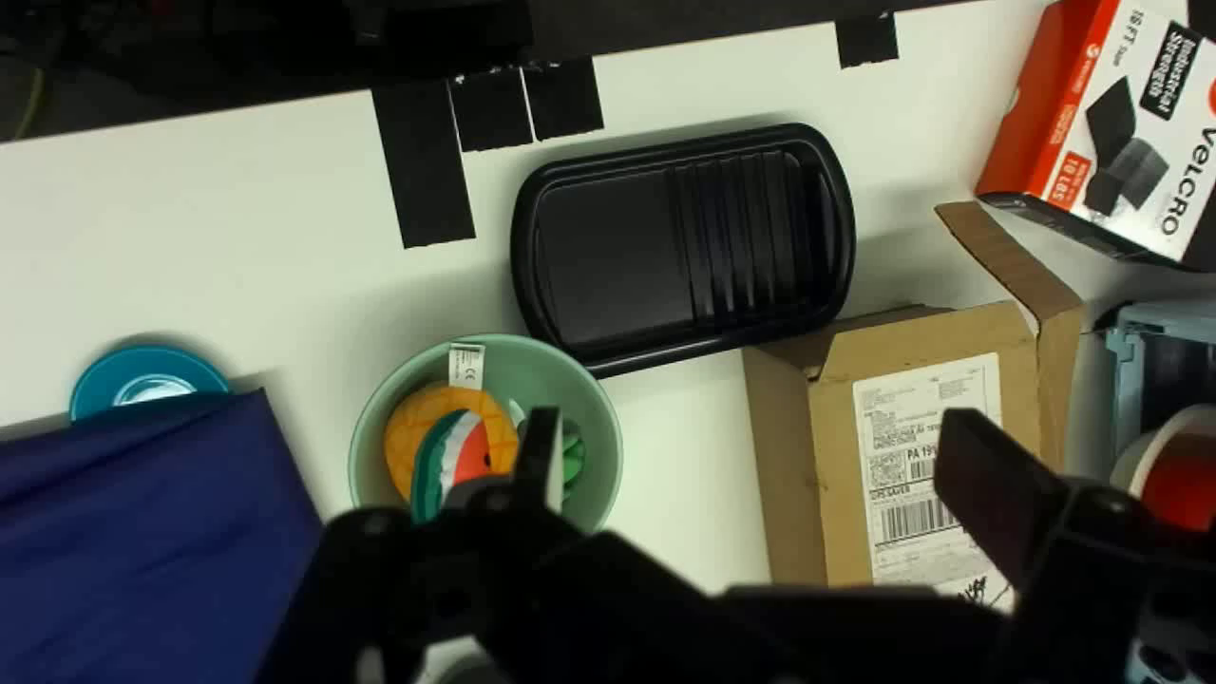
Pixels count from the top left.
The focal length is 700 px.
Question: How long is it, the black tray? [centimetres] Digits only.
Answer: 25.6

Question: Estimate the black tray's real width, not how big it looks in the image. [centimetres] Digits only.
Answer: 15.4

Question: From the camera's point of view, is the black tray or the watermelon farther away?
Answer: black tray

